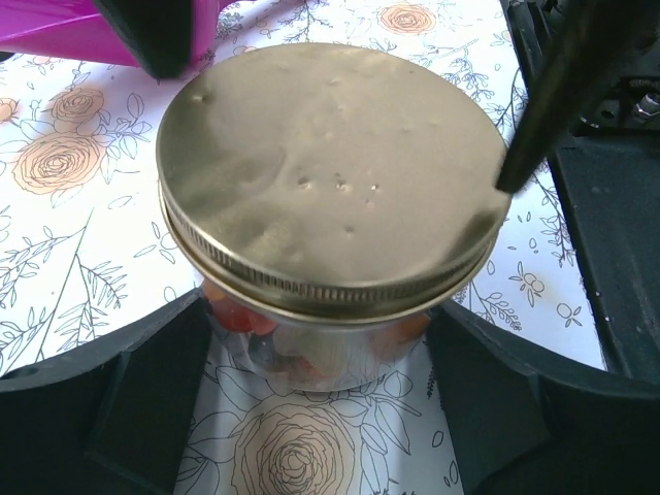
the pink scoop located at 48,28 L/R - left
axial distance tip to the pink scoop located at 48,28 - 88mm
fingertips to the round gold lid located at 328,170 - 73mm
